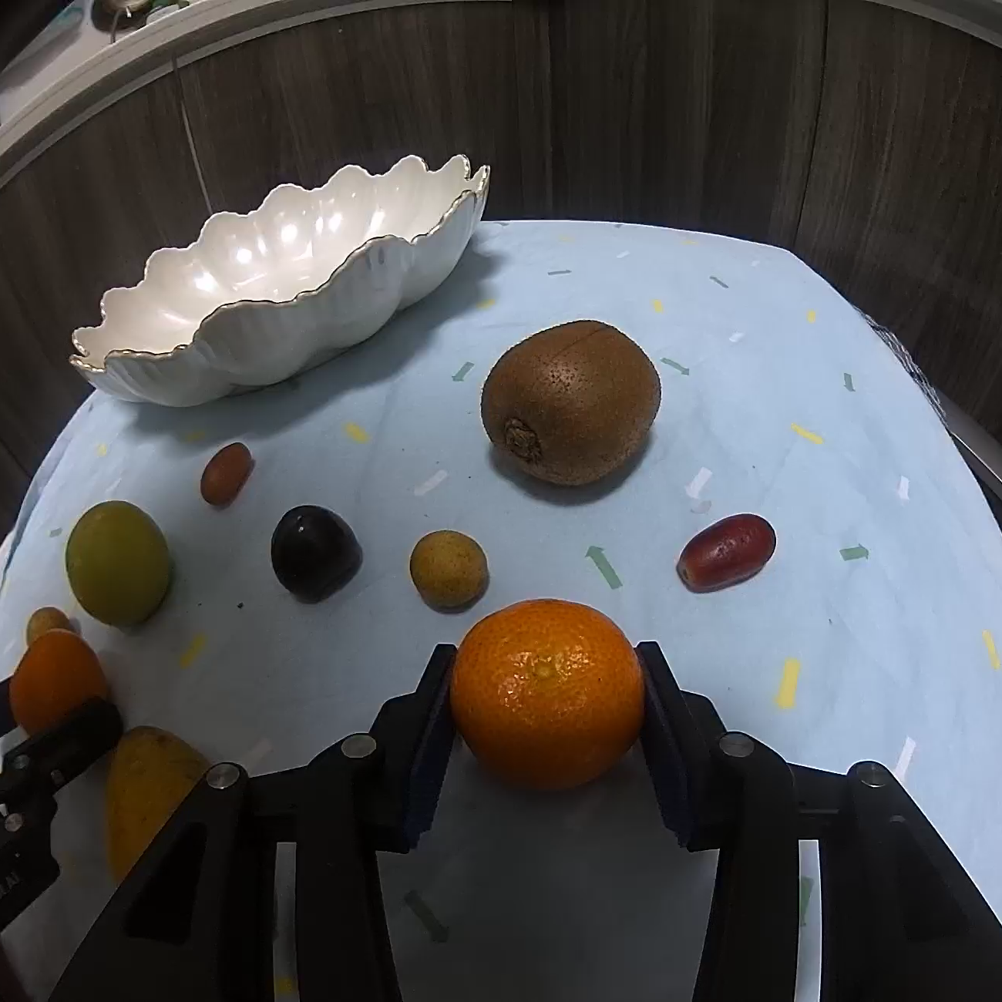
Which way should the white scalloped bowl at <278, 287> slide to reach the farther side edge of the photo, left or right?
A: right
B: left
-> A
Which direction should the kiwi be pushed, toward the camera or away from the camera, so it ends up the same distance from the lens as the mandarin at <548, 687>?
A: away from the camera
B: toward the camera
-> B
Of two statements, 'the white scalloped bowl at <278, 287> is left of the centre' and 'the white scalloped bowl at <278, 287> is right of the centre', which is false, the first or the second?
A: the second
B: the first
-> A
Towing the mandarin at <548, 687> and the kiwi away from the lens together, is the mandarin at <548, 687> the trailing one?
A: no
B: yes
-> B
